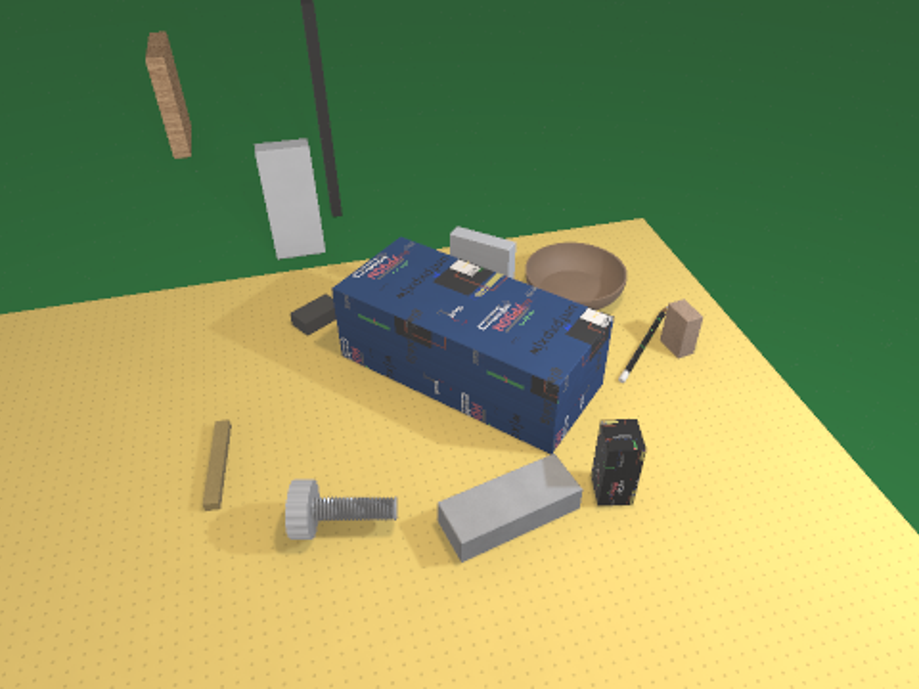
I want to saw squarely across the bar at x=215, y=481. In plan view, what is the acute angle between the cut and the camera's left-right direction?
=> 7°.
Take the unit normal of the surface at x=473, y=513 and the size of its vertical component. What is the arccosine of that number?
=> 0°.
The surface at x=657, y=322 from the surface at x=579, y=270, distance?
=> 4.9 inches.
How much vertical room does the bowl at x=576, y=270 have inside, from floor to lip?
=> 1.1 inches.
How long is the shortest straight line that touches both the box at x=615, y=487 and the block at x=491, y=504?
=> 0.6 inches.
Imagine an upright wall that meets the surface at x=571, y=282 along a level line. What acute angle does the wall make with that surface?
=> 90°.
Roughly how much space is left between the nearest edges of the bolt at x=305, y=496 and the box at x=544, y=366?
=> 5.1 inches.
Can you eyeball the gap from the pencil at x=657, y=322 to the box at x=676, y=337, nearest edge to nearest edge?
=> 0.3 inches.
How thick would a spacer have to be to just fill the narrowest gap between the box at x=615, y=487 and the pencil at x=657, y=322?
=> 4.6 inches.
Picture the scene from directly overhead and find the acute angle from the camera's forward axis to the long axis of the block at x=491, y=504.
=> 64°.
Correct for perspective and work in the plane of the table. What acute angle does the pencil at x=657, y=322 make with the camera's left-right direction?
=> 59°.
